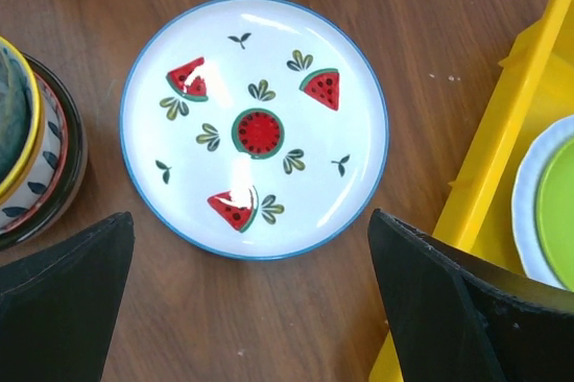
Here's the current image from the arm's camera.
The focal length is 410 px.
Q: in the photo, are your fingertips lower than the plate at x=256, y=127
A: yes
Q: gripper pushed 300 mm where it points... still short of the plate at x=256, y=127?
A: no
